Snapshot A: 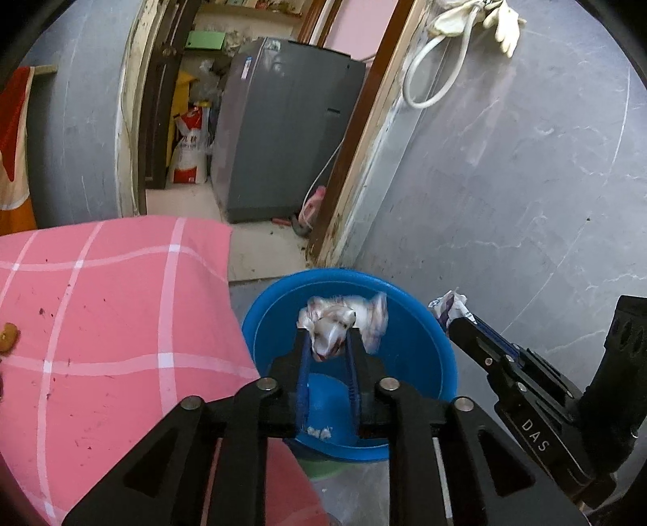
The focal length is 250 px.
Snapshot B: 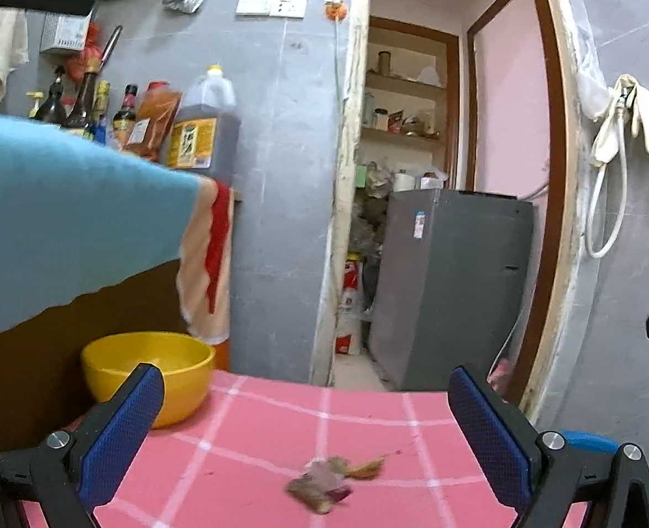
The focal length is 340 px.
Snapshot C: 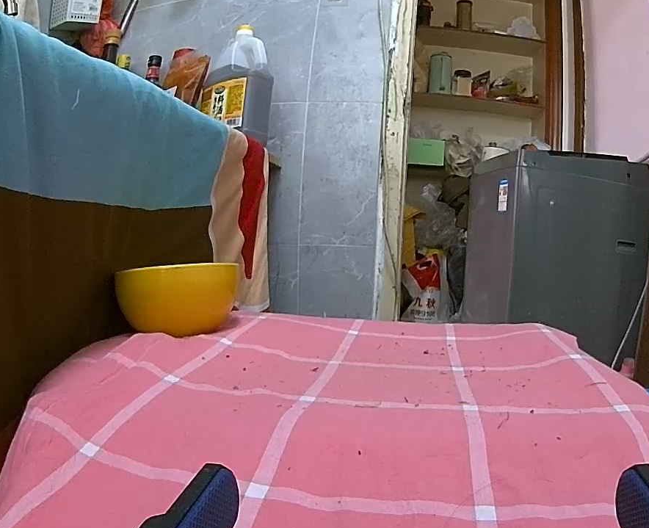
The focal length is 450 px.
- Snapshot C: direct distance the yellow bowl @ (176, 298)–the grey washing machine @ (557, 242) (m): 1.14
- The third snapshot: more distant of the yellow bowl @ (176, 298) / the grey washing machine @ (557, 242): grey washing machine
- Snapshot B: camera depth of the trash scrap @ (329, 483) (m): 0.22
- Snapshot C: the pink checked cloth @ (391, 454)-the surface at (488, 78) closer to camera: pink checked cloth @ (391, 454)
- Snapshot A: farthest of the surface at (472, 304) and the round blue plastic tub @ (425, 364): surface at (472, 304)
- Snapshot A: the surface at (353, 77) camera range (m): 0.82
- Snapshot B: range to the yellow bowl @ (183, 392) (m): 0.26
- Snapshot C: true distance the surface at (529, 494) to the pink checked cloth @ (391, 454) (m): 0.07
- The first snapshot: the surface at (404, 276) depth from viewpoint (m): 0.81
